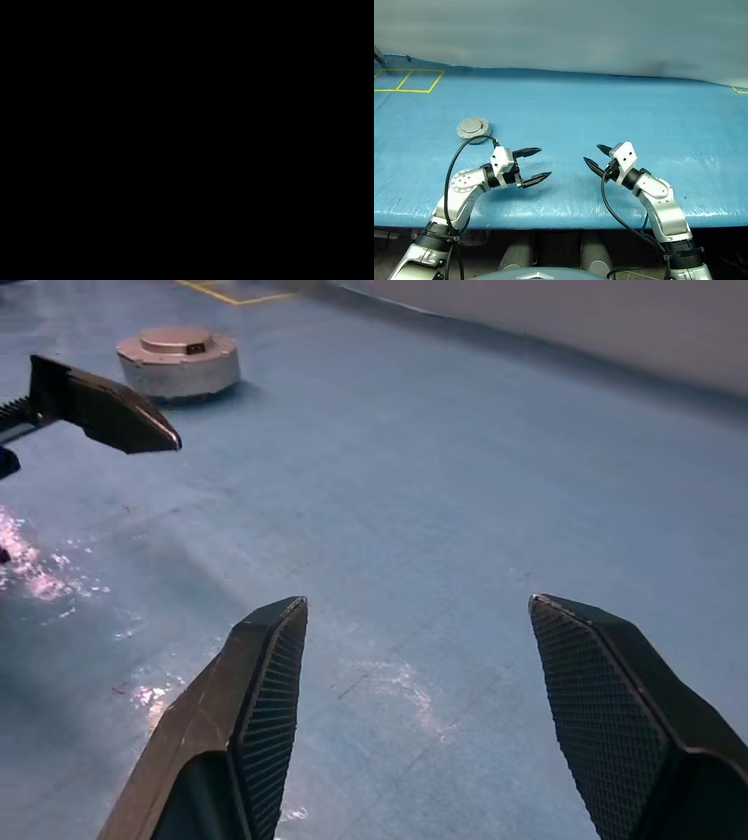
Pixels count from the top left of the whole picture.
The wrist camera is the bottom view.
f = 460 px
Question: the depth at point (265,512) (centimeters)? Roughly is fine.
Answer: 32 centimeters

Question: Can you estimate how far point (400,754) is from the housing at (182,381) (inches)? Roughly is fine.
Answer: 15 inches

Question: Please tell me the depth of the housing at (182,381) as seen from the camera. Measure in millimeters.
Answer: 412 millimeters

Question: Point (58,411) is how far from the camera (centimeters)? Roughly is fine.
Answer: 20 centimeters

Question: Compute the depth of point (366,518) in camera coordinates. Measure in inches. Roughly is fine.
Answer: 12 inches

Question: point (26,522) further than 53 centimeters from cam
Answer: nope

